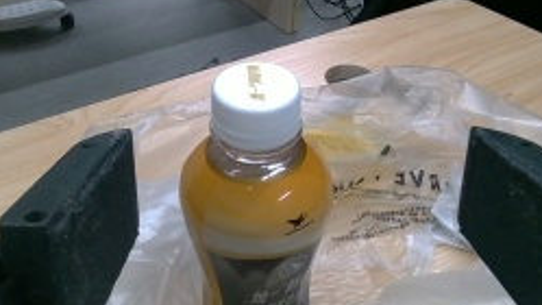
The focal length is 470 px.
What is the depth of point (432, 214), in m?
0.312
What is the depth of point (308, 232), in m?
0.168
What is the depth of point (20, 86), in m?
1.512
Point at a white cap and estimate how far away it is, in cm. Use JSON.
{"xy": [255, 88], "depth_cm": 15.4}
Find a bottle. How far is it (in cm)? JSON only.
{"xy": [255, 177], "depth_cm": 16.0}
